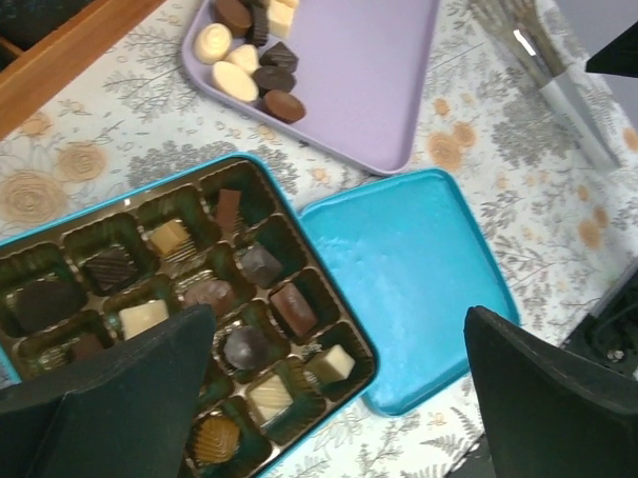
**Should a gripper that must stay clear of the teal lid at (394, 233) avoid moving right from the chocolate at (50, 300), as seen by the camera?**
yes

**If this photo is mirrored horizontally, which side of the chocolate at (50, 300) will the teal lid at (394, 233) be on, right or left?**
left

